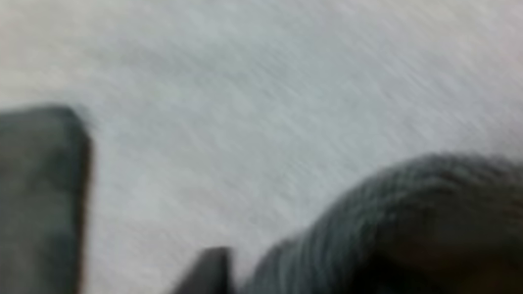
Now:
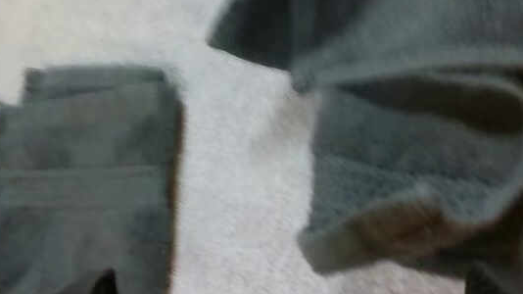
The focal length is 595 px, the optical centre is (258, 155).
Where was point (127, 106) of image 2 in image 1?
[42, 142]
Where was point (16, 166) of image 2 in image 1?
out of view
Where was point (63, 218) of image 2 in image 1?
out of view
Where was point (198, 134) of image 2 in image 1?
[105, 165]
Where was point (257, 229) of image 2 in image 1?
[153, 246]
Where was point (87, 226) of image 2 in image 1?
[2, 255]
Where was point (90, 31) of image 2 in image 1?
[18, 82]
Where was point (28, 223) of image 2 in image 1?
out of view
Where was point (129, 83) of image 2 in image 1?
[46, 123]
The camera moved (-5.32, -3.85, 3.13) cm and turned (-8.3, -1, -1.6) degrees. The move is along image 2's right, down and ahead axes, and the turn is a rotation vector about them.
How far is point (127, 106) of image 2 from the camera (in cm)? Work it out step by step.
In image 1: (42, 142)
Lens distortion: small
Corrected for the turn = (42, 142) rotated by (8.3, 1, 1.6) degrees = (52, 49)
Disparity in x = 52 - 127 = -75 px
Pixels from centre = 52 - 258 = -206 px
Depth = (focal length × move right - pixels from centre × move ahead) / disparity = (595 × (-5.32) - (-206) × 3.13) / (-75) = (-3165.4 - (-644.78)) / (-75) = -2520.62 / (-75) = 33.6 cm
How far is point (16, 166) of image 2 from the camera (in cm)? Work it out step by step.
In image 1: out of view, so can't triangulate
Estimated depth ≈ 38.3 cm
